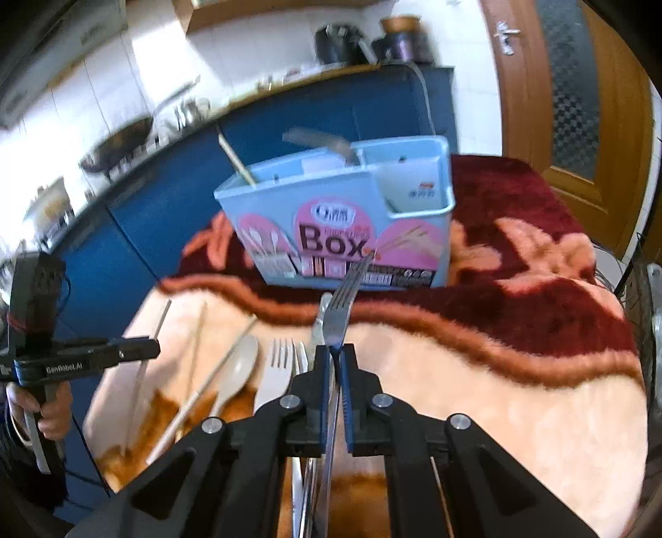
* **shallower of pixel 203,428 and the box at 331,215:** Pixel 203,428
* **camera-to-spoon at 238,368 distance:** 184 mm
* **farther target (pixel 485,224, the pale fork at 277,373):** Pixel 485,224
* **pixel 248,292 range from camera:** 255 mm
* **Euclidean distance the box at 331,215 to the pale fork at 277,373:** 119 mm
* **depth reading for pixel 427,205:** 202 mm
